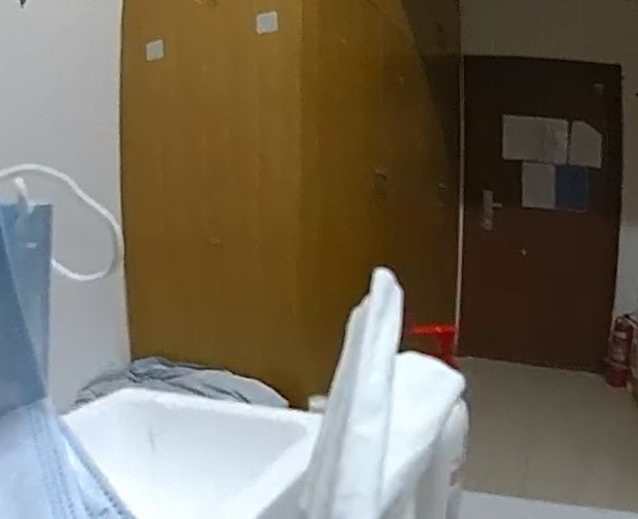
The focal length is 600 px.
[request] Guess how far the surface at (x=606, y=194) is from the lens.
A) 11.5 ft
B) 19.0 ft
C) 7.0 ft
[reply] A) 11.5 ft
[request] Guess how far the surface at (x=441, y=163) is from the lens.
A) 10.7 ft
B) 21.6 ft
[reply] A) 10.7 ft
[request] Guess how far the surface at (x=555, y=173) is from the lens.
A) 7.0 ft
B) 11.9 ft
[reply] B) 11.9 ft
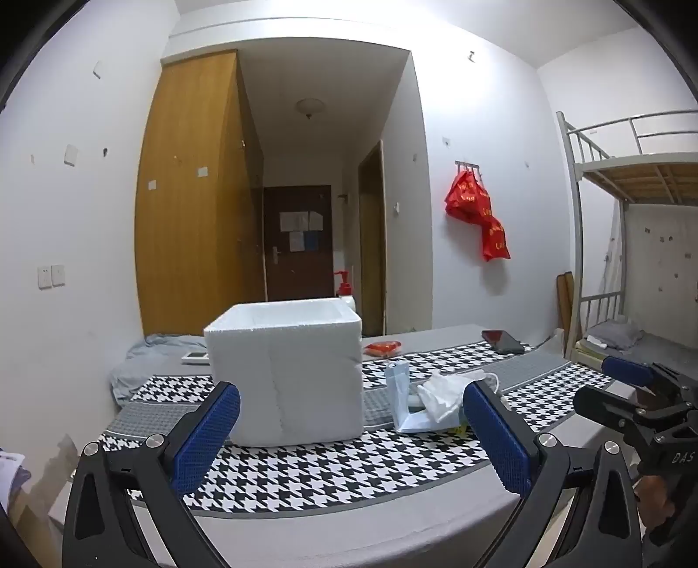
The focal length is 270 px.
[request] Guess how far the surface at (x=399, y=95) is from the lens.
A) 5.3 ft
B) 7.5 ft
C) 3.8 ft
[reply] A) 5.3 ft
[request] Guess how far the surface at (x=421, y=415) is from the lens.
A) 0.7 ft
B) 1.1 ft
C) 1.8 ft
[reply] B) 1.1 ft
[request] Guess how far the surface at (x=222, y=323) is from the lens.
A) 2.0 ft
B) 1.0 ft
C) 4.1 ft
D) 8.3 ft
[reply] B) 1.0 ft
